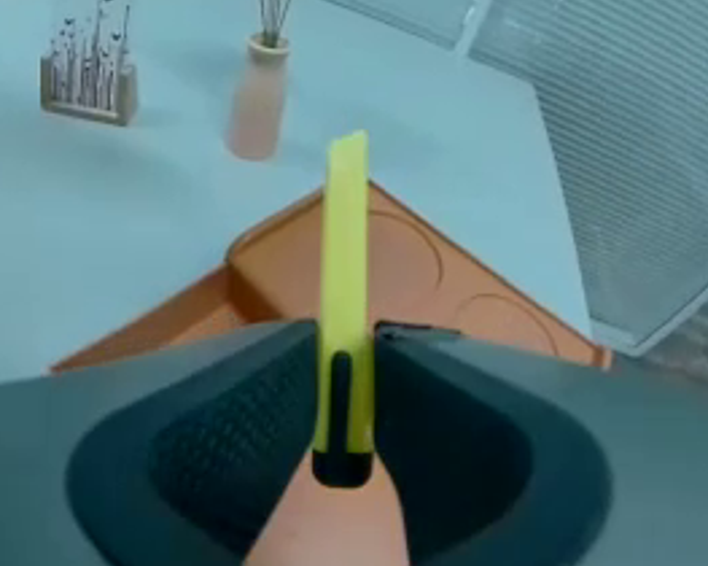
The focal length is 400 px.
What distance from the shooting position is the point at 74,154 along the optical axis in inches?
13.62

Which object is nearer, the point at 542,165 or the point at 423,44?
the point at 542,165

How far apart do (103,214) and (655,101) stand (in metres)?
1.147

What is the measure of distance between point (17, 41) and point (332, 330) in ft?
2.085

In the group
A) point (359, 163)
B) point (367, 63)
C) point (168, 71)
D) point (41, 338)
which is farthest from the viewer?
point (367, 63)

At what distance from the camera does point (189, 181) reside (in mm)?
379

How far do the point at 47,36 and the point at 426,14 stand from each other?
2.611 ft

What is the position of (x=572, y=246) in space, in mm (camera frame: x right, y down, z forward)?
(279, -32, 500)

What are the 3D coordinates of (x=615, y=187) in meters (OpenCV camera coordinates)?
(0.734, -0.218, 1.018)

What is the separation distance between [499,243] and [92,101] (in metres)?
0.490

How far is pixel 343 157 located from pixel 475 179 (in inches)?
17.64

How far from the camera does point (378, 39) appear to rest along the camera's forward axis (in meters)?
0.754

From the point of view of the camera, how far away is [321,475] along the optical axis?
0.405 feet

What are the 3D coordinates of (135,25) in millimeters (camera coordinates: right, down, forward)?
(-367, -392, 517)

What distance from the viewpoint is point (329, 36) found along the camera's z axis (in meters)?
0.696

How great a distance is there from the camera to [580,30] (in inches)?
29.10

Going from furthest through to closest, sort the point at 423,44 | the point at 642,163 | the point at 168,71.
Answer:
the point at 642,163, the point at 423,44, the point at 168,71

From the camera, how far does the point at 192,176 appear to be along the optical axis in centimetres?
38.6

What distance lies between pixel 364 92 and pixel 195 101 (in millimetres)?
274

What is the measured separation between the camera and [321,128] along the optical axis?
500mm

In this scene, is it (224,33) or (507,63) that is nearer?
(224,33)

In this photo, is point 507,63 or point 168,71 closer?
point 168,71

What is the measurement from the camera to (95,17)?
305mm
